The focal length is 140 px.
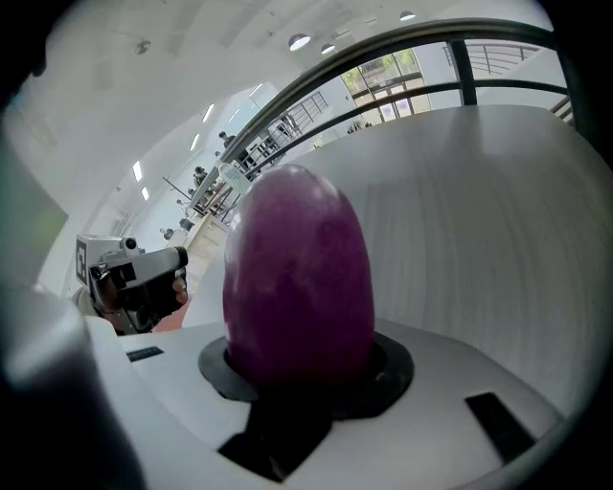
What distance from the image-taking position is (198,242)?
137.8 cm

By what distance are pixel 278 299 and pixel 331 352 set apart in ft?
0.148

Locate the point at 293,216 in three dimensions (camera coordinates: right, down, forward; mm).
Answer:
(-9, -12, 79)

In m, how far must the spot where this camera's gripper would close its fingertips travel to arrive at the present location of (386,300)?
0.092

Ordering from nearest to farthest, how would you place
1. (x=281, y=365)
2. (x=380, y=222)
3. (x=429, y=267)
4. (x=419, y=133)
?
(x=281, y=365), (x=429, y=267), (x=380, y=222), (x=419, y=133)

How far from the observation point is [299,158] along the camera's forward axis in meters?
0.551

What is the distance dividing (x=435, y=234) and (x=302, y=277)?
163 mm

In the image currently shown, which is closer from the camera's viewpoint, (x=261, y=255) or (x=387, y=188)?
(x=261, y=255)

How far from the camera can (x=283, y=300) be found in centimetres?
7.1

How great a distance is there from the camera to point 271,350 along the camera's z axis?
68mm

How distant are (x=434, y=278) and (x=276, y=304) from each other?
0.489ft

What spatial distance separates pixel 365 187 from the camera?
24.3 cm

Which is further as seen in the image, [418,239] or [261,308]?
[418,239]

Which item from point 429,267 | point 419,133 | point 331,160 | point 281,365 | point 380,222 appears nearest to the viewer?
point 281,365

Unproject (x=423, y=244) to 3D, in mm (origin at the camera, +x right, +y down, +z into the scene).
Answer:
(130, 7, 139)

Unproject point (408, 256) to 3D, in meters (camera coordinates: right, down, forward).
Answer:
(0.112, 0.020, 0.144)

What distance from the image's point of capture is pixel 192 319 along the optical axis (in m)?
0.335

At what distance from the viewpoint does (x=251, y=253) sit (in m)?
0.077

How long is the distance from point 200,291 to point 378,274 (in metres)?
0.532

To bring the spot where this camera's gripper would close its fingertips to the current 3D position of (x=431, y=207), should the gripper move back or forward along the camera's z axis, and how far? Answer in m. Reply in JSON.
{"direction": "forward", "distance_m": 0.047}

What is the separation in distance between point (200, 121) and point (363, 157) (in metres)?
5.316

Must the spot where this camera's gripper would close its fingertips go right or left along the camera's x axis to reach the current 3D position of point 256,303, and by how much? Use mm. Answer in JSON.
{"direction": "left", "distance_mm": 22}

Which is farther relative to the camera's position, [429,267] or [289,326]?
[429,267]

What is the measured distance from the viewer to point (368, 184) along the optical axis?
244mm

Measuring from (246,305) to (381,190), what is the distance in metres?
0.241

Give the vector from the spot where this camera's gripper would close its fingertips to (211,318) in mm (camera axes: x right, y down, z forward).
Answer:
(-234, 143, 182)

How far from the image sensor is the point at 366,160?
287 millimetres
